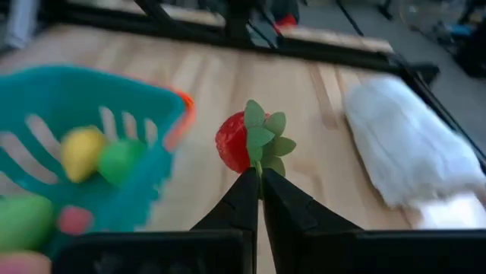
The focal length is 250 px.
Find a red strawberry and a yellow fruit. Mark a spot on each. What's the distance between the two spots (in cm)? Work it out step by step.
Red strawberry: at (230, 138), depth ≈ 13.0 cm
Yellow fruit: at (83, 143), depth ≈ 24.6 cm
Difference across the image ≈ 15.3 cm
Depth difference = 24.6 - 13.0 = 11.6 cm
Straight-line distance = sqrt(difference across the image^2 + depth difference^2) = sqrt(15.3^2 + 11.6^2) = 19.2 cm
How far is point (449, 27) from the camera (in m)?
3.46
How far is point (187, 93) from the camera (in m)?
0.40
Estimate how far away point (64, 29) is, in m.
0.49
